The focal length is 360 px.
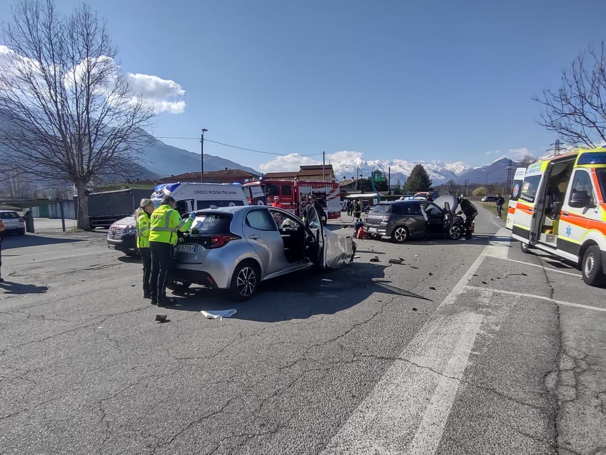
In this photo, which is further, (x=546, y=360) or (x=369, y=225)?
(x=369, y=225)

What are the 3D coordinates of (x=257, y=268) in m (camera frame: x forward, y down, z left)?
(6.26, 0.72, 0.80)

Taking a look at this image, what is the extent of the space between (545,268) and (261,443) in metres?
9.19

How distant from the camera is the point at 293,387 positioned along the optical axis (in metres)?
3.22

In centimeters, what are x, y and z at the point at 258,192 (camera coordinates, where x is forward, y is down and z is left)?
(2157, -206, 272)

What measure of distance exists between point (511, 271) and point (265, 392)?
25.5ft

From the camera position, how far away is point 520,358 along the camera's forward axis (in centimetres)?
392

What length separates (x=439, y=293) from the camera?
666 centimetres

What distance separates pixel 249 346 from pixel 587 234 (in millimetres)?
7320

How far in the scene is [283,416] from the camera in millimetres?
2764

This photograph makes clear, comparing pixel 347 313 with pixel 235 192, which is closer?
pixel 347 313

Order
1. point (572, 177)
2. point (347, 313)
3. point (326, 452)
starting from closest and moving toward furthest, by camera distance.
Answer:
1. point (326, 452)
2. point (347, 313)
3. point (572, 177)

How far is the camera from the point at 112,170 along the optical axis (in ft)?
81.9

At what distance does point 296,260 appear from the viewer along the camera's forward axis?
7.33 metres

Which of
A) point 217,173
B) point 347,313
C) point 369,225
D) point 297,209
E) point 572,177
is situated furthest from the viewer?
point 217,173

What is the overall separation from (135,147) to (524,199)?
77.9 ft

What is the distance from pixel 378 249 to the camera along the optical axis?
12.5m

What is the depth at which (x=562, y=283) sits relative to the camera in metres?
7.60

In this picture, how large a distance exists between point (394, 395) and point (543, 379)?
61.0 inches

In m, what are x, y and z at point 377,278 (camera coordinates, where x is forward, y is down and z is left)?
(7.75, 1.11, -1.59)

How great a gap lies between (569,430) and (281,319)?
10.7 ft

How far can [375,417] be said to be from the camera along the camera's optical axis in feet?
9.17

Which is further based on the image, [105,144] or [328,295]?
[105,144]
